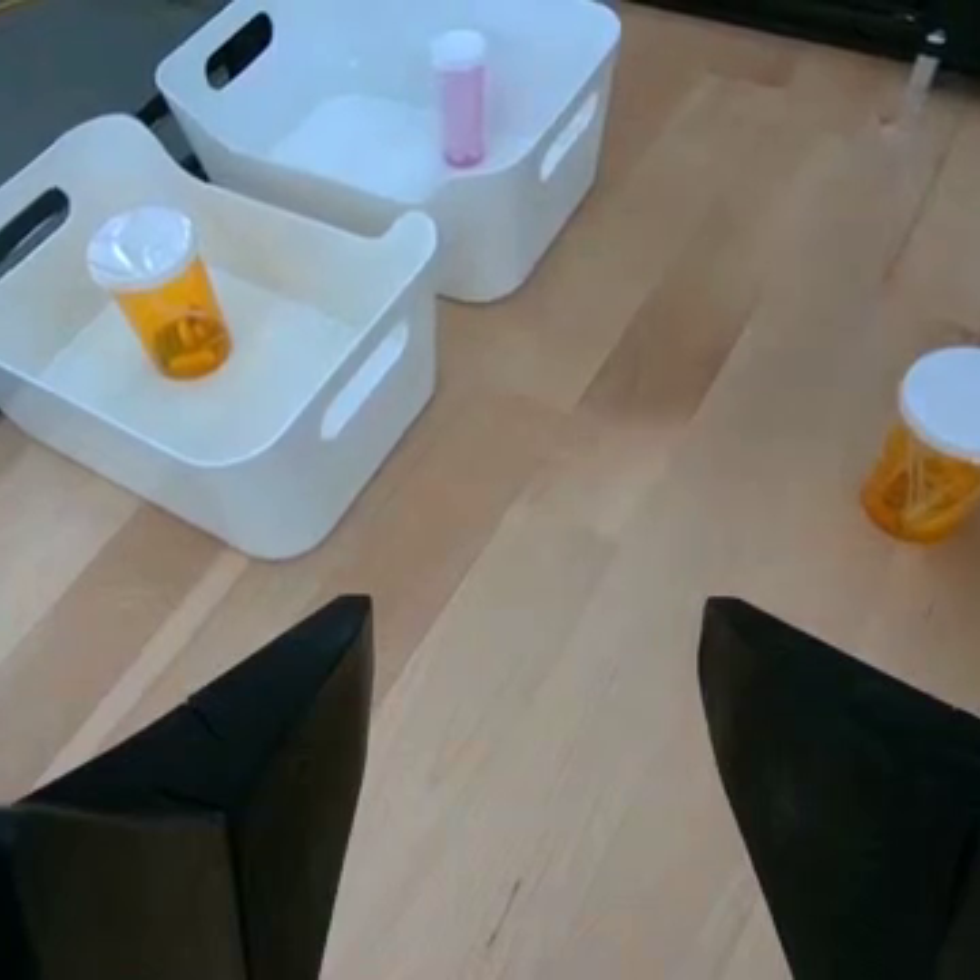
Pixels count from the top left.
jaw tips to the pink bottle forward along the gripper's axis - 390 mm
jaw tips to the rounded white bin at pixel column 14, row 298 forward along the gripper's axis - 307 mm
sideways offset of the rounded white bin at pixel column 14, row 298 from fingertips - left 210 mm
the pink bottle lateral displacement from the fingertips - left 8 mm
